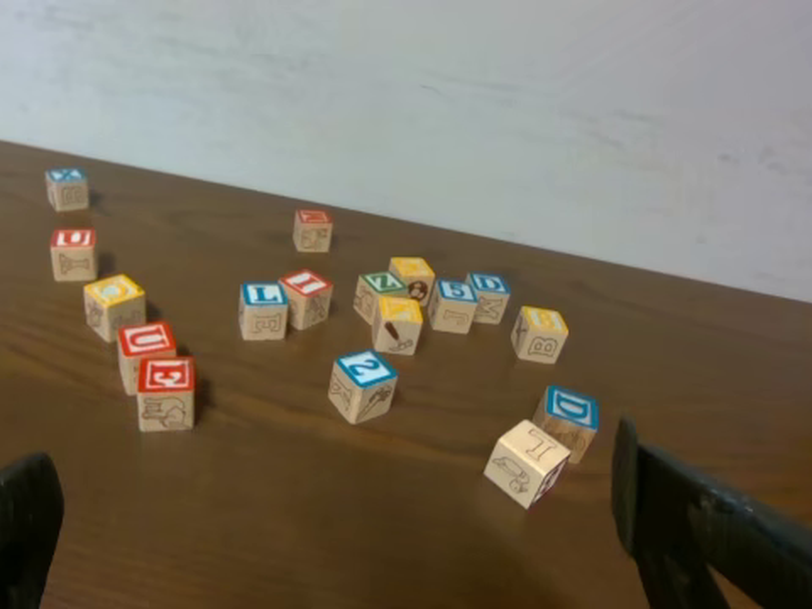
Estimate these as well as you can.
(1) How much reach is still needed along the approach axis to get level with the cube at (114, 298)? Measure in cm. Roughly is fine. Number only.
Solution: 26
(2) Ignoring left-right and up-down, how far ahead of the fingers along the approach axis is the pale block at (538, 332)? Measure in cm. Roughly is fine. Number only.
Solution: 30
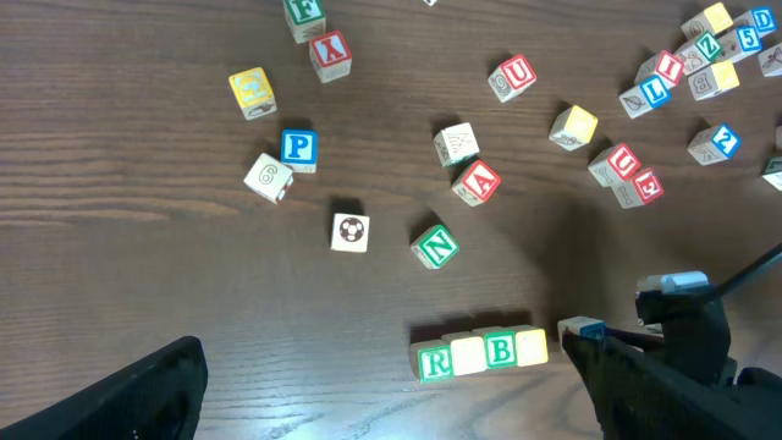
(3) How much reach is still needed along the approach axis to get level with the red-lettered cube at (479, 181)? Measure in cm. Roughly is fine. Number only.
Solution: 27
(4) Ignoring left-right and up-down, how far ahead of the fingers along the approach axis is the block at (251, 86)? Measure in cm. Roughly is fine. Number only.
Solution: 28
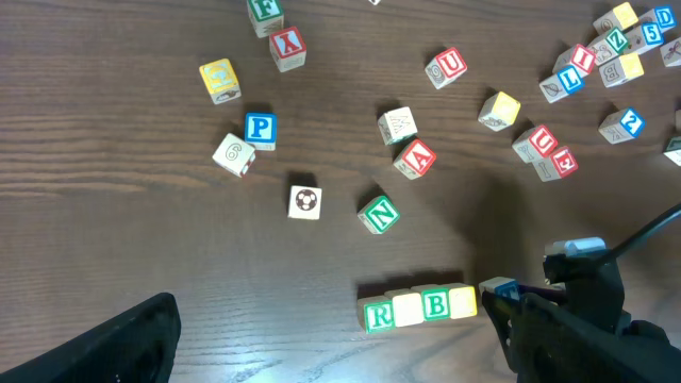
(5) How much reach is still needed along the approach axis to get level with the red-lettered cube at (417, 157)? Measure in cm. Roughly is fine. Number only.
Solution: 27
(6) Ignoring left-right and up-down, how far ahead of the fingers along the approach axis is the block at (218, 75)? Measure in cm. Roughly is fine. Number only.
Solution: 28
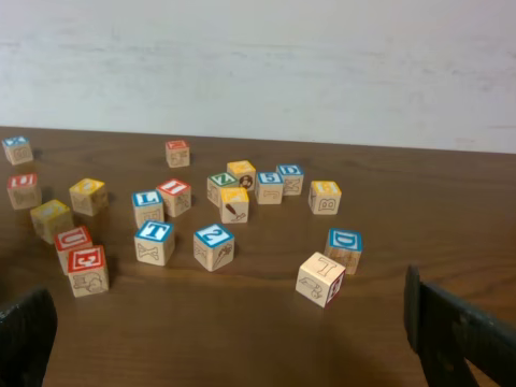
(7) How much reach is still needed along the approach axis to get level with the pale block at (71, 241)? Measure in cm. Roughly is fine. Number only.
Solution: 20
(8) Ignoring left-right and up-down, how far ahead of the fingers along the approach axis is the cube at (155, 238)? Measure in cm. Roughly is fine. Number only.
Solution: 21
